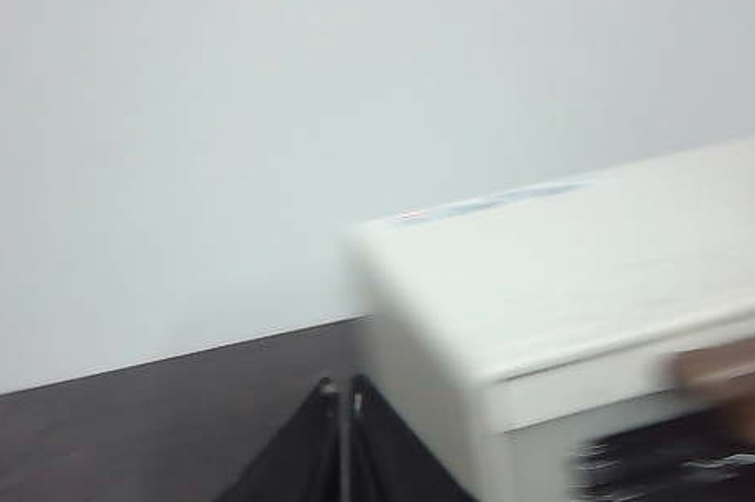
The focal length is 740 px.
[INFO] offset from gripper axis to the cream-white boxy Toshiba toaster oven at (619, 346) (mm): 113 right, then 85 down
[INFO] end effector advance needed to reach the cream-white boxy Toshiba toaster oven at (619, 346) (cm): 16
